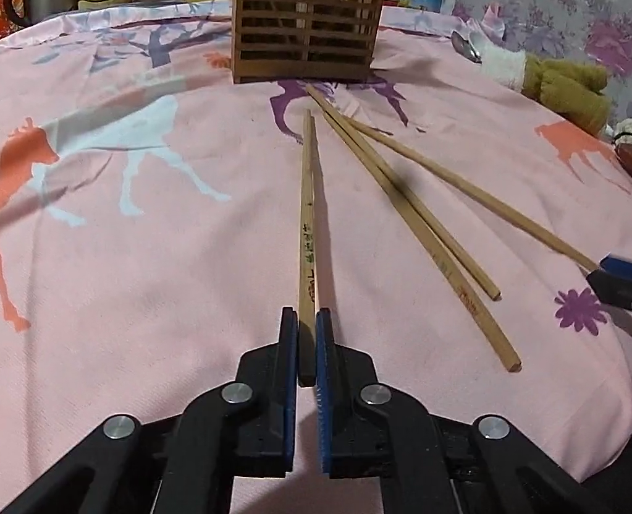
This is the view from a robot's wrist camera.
camera depth of point (x=161, y=59) (mm) ... 354
sensor-to-point (x=44, y=46) distance (mm) ... 401
closest between point (x=52, y=67) and point (x=592, y=38) ... point (x=52, y=67)
depth reading for point (x=290, y=297) (mm) ... 168
distance camera to point (x=244, y=453) (mm) ... 66
lens-to-point (x=370, y=411) distance (mm) ... 75
range point (x=370, y=411) to point (x=44, y=46) (mm) ... 638
